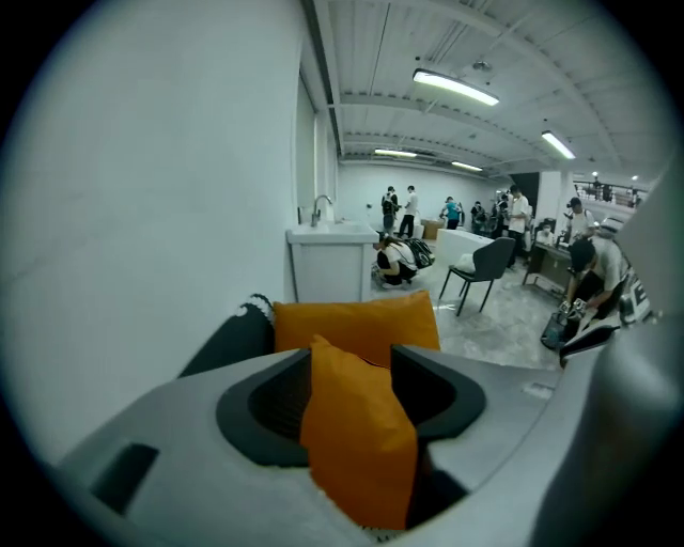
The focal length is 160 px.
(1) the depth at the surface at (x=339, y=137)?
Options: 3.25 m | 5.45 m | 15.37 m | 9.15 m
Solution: 3.25 m
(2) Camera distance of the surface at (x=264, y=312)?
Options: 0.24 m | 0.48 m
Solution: 0.48 m
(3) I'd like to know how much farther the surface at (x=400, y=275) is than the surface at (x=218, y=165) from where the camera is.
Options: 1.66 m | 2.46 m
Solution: 1.66 m
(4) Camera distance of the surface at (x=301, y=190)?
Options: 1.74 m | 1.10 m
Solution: 1.74 m
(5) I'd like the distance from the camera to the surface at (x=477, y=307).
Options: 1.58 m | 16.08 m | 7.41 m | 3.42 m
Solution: 1.58 m
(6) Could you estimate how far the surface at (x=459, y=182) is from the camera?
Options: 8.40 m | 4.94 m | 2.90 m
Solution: 4.94 m
